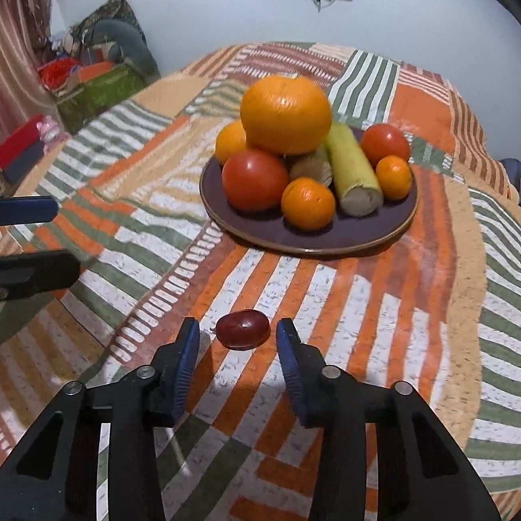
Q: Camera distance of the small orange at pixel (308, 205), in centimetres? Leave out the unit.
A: 15
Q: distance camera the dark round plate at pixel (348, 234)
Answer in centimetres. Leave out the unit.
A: 15
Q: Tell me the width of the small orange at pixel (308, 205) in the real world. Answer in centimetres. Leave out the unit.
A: 4
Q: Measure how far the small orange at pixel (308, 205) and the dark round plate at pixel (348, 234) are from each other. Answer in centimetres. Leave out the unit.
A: 3
